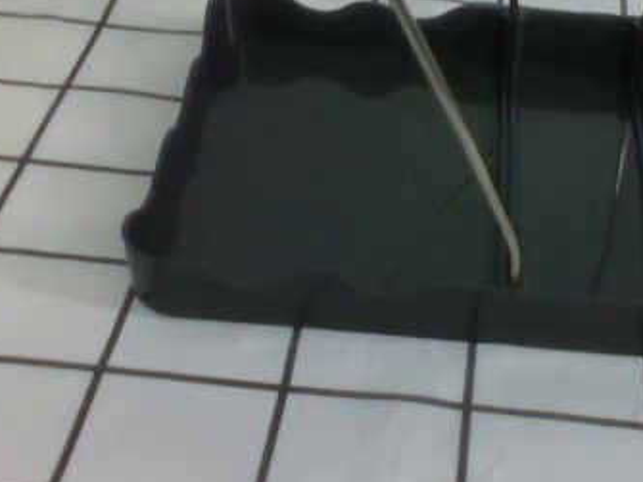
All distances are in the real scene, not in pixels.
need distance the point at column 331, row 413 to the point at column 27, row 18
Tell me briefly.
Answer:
Around 0.220 m, point to point.
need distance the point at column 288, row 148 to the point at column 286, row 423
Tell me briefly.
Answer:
Around 0.112 m, point to point.
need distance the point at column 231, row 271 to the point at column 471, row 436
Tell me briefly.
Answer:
Around 0.075 m, point to point.
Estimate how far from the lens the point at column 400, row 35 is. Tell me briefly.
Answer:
Approximately 0.404 m.
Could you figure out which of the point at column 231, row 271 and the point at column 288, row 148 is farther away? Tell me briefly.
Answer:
My answer is the point at column 288, row 148.
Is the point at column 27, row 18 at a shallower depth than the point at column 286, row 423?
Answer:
No
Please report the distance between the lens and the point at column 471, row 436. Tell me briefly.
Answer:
Depth: 0.286 m.
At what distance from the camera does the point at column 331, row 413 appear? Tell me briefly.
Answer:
It's 0.292 m away.
